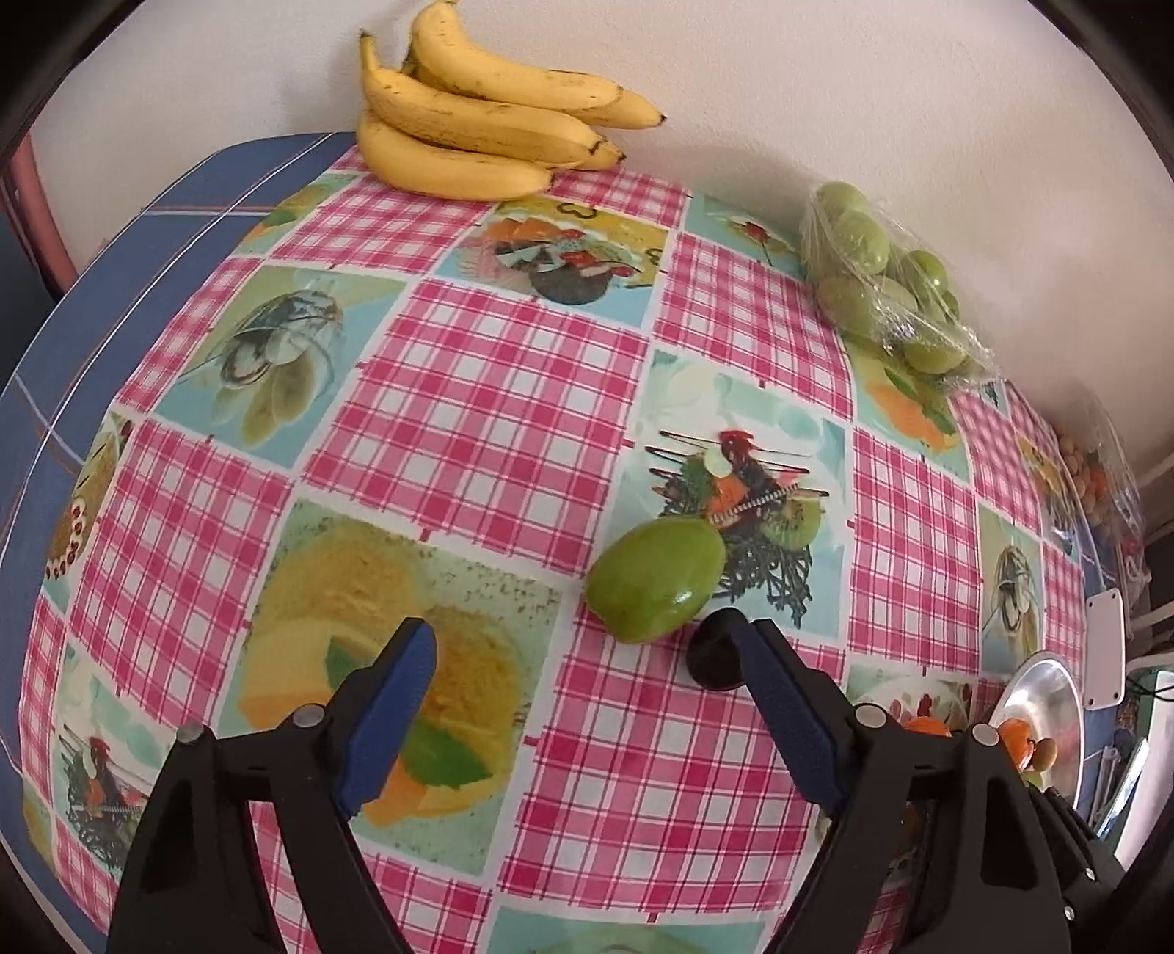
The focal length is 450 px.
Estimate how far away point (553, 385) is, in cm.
19.5
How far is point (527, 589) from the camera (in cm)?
16.1
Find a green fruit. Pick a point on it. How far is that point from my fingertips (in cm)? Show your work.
Where the fingertips would meet: at (584, 622), depth ≈ 13.1 cm
Green fruit: at (658, 574), depth ≈ 13.8 cm
Forward = object depth - fingertip depth = 13.8 - 13.1 = 0.7 cm
Right of the fingertips ≈ 2.3 cm
Down from the fingertips ≈ -1.3 cm
Total distance = √(forward² + right² + down²) = √(0.7² + 2.3² + (-1.3)²) = 2.7 cm
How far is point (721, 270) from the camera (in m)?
0.258
